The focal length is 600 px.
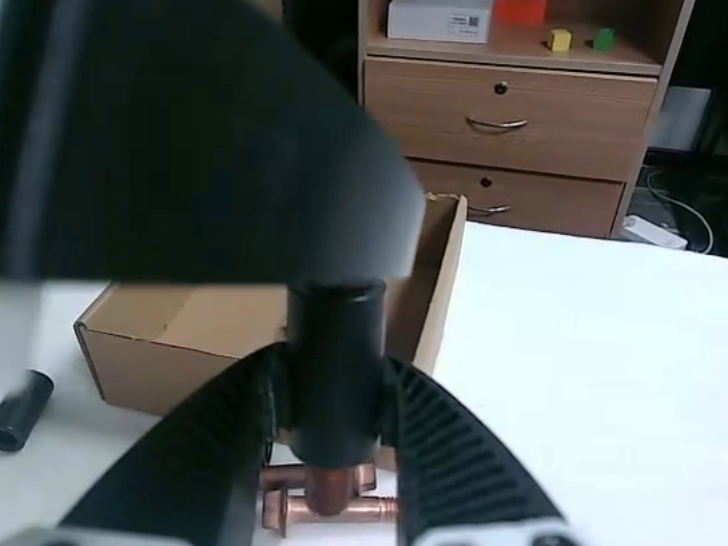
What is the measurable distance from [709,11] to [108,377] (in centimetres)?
205.5

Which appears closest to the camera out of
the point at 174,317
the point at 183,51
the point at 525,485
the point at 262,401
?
the point at 183,51

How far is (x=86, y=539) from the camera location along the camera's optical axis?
0.08 metres

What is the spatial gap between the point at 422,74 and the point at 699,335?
3.281 feet

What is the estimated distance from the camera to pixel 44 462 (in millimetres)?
265

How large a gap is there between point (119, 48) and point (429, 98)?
1.27 meters

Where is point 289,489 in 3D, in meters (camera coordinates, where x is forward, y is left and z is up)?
(0.248, 0.031, -0.089)

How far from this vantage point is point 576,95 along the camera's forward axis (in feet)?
3.85

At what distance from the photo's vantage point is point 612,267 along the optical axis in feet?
1.31

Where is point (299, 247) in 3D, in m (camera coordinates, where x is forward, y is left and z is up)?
(0.074, 0.008, 0.003)

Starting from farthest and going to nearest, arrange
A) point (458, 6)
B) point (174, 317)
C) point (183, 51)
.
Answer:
point (458, 6)
point (174, 317)
point (183, 51)

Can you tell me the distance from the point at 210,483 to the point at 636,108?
4.068 ft

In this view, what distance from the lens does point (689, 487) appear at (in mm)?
263

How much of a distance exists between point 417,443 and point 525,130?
1.23 metres

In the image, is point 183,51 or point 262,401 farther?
point 262,401

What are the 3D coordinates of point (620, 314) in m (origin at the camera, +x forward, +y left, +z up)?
(0.360, -0.152, -0.025)

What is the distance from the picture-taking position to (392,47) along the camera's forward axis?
1247mm

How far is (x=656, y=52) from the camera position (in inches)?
45.30

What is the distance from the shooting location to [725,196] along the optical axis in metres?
2.17

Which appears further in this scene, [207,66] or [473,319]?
[473,319]

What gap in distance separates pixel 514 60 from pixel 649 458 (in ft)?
3.41

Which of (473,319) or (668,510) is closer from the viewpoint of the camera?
(668,510)

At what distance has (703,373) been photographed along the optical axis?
1.054 ft
